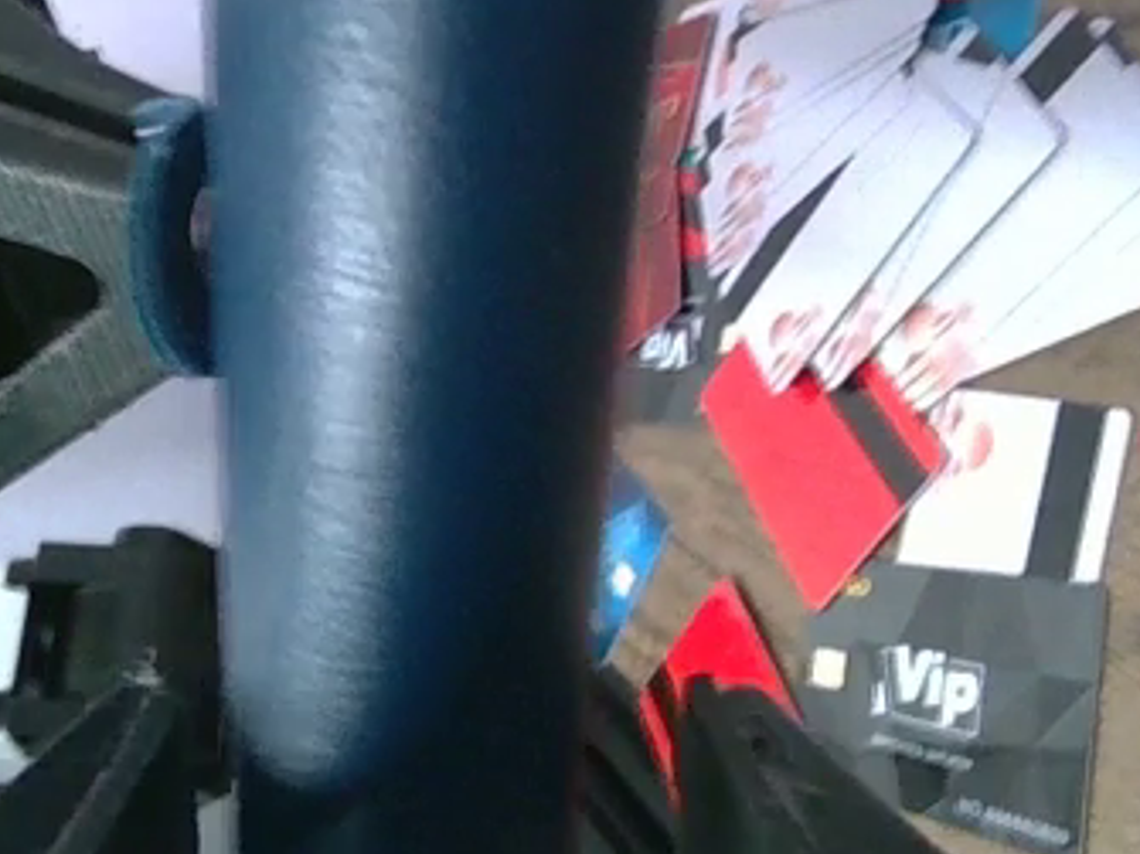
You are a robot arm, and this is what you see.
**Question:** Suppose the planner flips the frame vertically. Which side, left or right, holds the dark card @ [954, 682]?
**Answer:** right

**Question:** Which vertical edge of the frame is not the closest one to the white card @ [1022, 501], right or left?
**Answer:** left

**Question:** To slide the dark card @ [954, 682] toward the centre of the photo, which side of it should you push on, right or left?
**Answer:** right

